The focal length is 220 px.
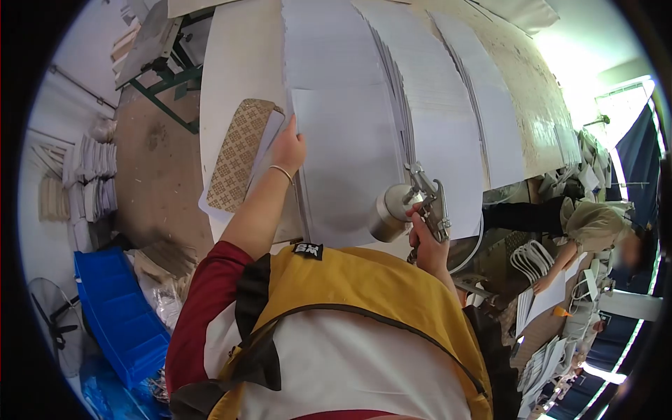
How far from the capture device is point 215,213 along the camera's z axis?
18.63 inches

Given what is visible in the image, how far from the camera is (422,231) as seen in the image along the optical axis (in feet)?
1.108

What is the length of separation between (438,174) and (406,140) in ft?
0.428

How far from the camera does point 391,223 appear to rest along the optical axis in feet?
1.370

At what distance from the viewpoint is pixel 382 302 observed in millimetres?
223

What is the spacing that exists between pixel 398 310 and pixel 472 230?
556 millimetres

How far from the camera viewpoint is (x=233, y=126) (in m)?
0.488

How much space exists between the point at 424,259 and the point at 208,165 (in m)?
0.547

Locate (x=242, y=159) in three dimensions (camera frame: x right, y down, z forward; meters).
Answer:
(-0.261, -0.116, 0.488)

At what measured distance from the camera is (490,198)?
1.464m

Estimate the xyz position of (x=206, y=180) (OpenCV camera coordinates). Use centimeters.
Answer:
(-36.5, -6.7, 47.3)

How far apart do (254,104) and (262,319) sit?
20.97 inches

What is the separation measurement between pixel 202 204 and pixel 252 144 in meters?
0.206

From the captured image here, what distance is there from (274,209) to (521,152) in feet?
3.196

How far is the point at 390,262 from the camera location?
29.9 centimetres

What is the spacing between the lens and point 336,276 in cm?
24.0

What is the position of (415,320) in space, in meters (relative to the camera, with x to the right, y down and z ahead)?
(0.076, 0.126, 0.204)

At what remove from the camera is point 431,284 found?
0.841 ft
